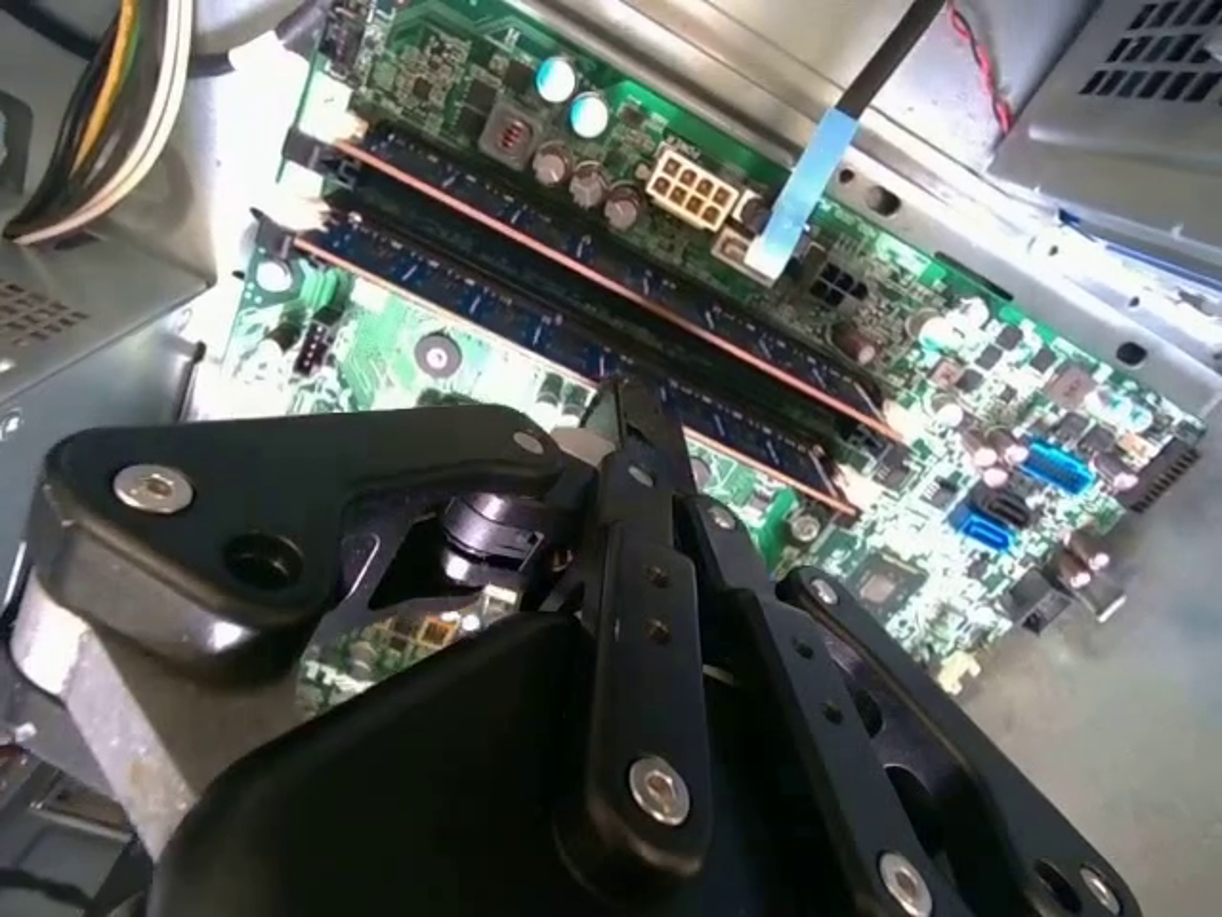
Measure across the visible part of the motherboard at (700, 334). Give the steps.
True span ≈ 24.3 cm
Opposite edges: (283, 174), (1147, 507)
Span in the image = √((1147 - 283)² + (507 - 174)²) = 926 px
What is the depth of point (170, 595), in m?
0.062
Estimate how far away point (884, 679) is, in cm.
10.3
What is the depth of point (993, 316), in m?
0.190
